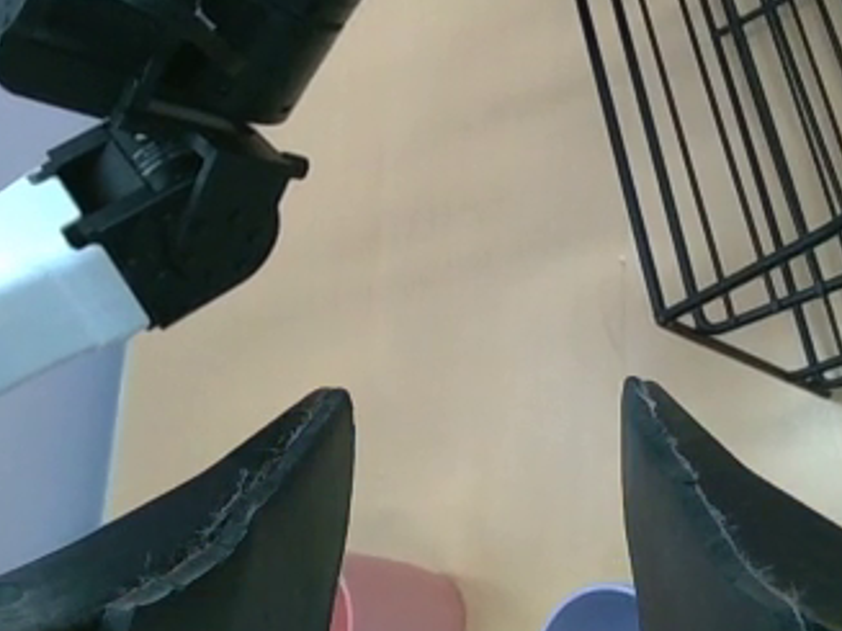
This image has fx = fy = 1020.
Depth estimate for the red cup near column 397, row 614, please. About 538 millimeters from the camera.
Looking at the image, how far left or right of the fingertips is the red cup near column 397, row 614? Around 59 millimeters to the left.
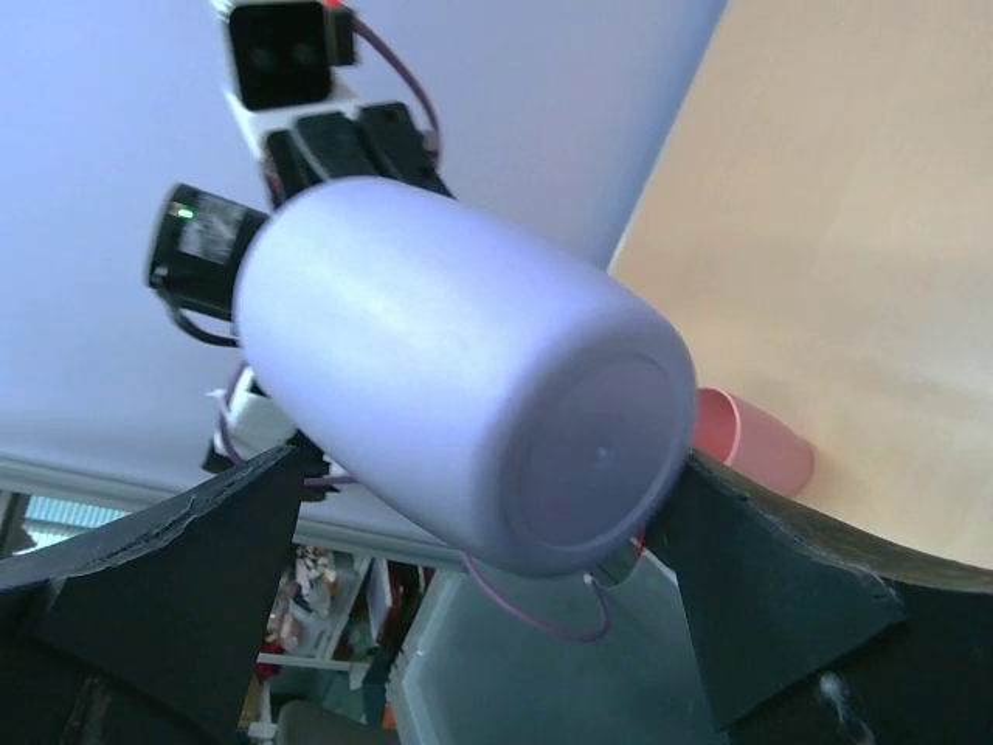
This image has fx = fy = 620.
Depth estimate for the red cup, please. About 428 millimeters from the camera.
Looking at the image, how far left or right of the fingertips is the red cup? Around 172 millimeters to the right.
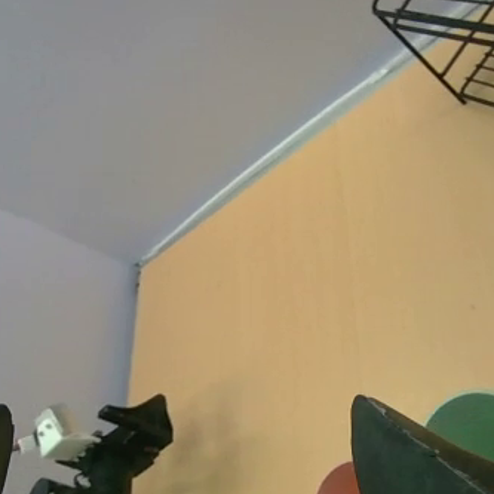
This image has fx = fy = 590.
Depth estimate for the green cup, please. About 417 millimeters from the camera.
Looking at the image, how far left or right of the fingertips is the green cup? Around 210 millimeters to the right.
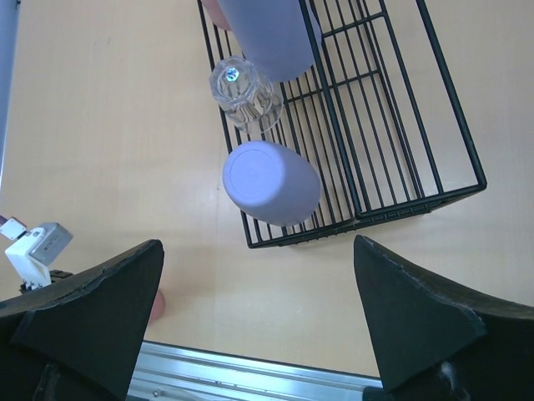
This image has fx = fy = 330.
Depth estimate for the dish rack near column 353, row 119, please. About 480 millimeters from the camera.
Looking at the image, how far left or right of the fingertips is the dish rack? Around 130 millimeters to the right.
